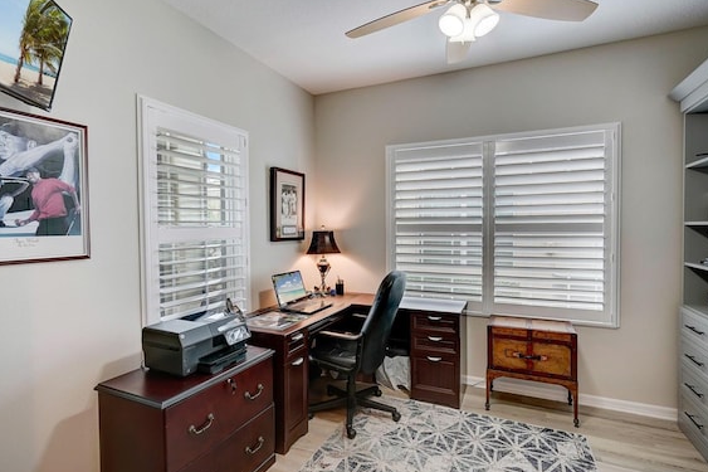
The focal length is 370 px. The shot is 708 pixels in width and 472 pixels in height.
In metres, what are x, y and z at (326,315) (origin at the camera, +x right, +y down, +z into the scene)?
(-0.21, 0.61, 2.85)

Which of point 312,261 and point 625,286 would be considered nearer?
point 625,286

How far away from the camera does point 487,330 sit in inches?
120

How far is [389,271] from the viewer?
367cm

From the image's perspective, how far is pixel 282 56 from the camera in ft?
9.87

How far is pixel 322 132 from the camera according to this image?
155 inches

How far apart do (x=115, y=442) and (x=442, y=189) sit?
294 centimetres

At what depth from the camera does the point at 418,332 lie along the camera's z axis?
3.05 meters

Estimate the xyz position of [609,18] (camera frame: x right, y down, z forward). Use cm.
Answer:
(171, -146, 247)

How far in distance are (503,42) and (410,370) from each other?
2699 mm

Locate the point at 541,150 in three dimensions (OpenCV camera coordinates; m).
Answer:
(1.55, -0.71, 3.05)

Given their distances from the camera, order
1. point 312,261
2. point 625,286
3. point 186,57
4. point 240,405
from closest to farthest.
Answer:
point 240,405
point 186,57
point 625,286
point 312,261

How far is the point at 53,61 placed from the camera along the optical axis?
1.58 meters

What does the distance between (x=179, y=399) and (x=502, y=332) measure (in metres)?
2.29

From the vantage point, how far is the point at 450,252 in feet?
11.2

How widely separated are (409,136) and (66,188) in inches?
108

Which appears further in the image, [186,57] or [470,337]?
[470,337]

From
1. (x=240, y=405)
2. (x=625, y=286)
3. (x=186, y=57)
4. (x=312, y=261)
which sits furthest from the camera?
(x=312, y=261)

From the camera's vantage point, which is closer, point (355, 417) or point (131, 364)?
point (131, 364)

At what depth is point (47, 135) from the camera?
1685mm

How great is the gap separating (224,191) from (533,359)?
2.64 meters

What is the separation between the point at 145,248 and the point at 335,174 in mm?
2149

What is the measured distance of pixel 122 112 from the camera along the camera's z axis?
2.02 metres
